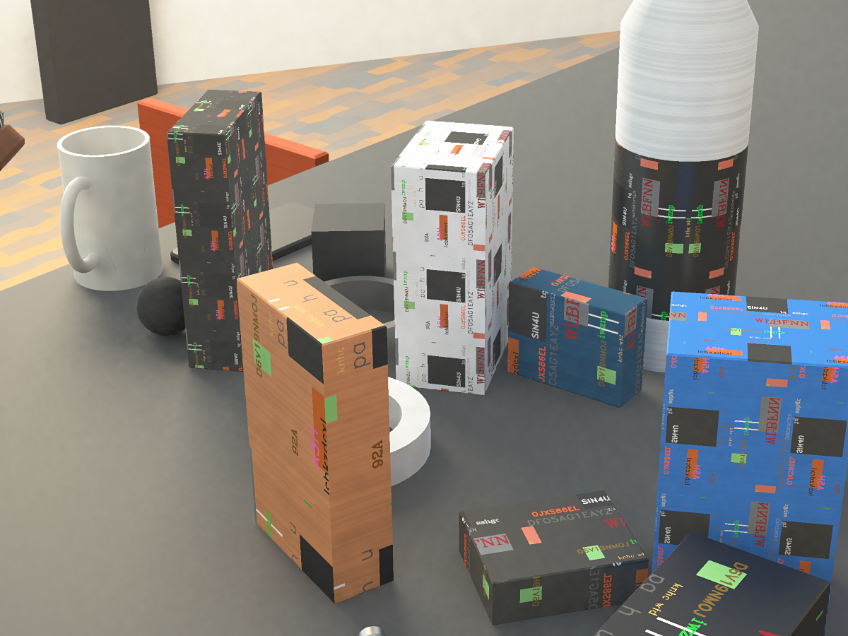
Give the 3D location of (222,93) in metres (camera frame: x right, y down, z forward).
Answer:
(-0.140, -0.156, 1.031)

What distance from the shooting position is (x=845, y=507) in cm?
87.6

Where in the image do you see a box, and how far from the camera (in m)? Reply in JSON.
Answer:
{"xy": [576, 336], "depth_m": 0.981}

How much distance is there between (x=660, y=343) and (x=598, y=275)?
0.162 m

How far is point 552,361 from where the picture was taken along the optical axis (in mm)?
1001

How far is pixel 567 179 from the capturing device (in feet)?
4.436

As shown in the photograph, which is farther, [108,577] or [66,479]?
[66,479]

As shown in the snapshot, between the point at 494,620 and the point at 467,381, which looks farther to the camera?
the point at 467,381

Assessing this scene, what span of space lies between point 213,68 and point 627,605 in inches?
148.09

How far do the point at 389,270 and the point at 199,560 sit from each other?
1.309ft

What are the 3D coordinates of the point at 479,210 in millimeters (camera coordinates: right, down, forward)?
(35, -68, 940)

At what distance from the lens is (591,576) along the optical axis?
78.3cm

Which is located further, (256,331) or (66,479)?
(66,479)

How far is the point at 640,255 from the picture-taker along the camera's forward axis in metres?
0.996

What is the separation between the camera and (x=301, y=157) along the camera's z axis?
7.837 ft

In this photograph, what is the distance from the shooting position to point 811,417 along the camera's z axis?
0.709m

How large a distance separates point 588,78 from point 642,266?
66.4cm

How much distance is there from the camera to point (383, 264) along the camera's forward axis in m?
1.129
